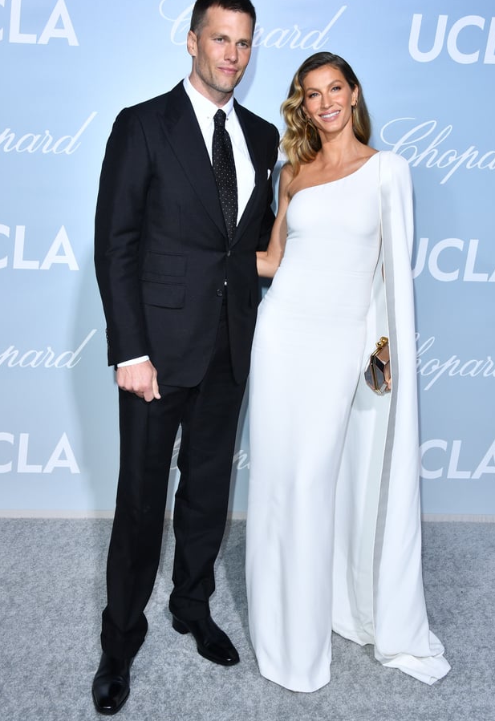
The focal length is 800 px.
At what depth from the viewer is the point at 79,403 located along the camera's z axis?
3091 millimetres

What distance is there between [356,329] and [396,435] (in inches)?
12.5

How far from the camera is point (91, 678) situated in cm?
217

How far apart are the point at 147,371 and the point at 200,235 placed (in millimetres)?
387

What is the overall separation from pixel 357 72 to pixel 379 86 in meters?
0.09

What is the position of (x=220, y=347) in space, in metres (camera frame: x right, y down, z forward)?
(-0.08, -0.04, 2.24)

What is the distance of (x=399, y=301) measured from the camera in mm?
2142

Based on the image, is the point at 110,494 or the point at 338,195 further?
the point at 110,494

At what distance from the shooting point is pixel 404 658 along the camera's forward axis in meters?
2.31

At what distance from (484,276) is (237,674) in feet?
5.81

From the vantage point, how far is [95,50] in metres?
2.80

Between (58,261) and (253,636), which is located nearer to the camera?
(253,636)

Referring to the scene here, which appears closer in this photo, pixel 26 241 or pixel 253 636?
pixel 253 636

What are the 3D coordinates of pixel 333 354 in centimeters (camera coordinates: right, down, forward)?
(24, -2, 221)

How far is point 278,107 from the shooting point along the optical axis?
2.89m

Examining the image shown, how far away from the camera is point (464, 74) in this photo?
9.59 feet

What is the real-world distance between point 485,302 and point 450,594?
113 cm

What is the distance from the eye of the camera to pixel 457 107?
2.95 m

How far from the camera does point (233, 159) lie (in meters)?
2.17

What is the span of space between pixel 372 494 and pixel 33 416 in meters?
1.40

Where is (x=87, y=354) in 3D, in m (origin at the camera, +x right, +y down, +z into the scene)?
(-0.61, -0.02, 3.05)
